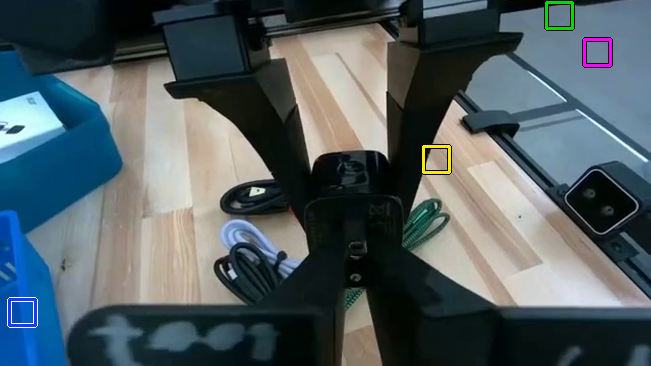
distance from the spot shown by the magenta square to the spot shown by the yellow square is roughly 2.81 meters
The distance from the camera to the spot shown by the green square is 2.69 meters.
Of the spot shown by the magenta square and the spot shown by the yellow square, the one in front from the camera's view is the spot shown by the yellow square.
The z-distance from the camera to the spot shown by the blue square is 0.18 meters.
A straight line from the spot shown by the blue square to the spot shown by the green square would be 3.58 meters long.
